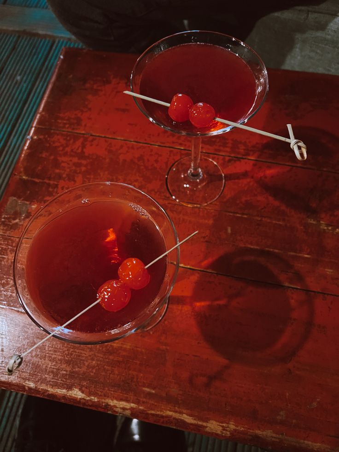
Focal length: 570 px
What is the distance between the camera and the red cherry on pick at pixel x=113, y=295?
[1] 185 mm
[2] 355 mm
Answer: 2
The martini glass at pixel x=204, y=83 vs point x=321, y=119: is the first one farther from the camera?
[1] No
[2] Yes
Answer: 1
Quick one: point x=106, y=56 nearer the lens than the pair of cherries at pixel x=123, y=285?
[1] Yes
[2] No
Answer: 2
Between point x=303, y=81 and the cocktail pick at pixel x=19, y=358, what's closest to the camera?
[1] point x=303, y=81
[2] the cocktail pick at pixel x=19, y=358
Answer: 2
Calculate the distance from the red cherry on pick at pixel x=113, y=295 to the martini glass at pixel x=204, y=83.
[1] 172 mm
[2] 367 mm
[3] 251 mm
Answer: 1
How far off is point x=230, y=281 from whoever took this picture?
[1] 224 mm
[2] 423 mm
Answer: 2
